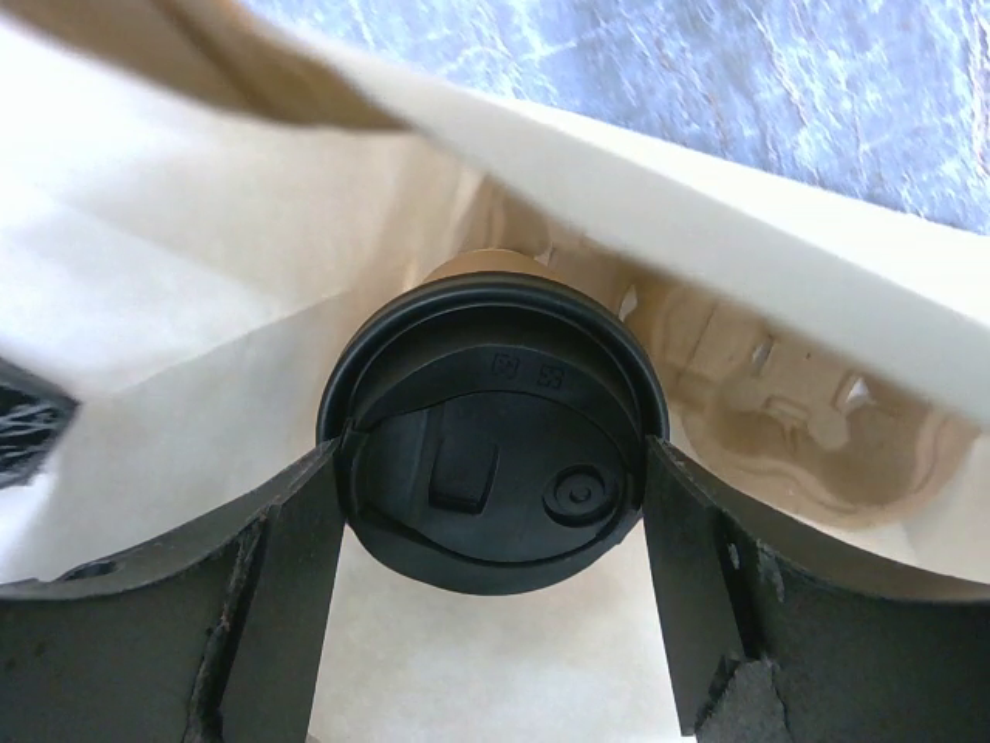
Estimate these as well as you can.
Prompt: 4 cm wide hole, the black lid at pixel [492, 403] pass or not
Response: No

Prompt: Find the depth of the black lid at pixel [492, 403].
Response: 13.3 cm

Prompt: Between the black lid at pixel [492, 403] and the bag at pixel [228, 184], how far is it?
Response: 24.9 cm

